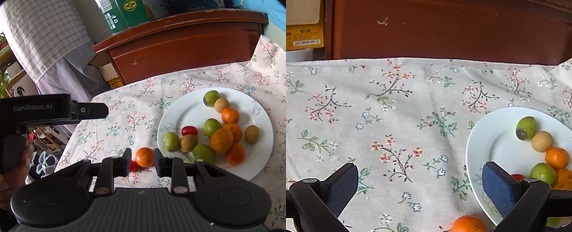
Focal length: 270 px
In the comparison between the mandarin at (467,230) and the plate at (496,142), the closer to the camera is the mandarin.
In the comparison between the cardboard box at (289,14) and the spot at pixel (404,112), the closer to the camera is the spot at pixel (404,112).
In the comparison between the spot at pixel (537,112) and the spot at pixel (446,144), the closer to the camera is the spot at pixel (446,144).
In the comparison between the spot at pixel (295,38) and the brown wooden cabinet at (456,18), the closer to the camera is the brown wooden cabinet at (456,18).
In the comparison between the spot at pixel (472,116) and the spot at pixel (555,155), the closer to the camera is the spot at pixel (555,155).
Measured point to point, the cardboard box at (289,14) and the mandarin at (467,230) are 17 inches apart.
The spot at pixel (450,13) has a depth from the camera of 13 inches.
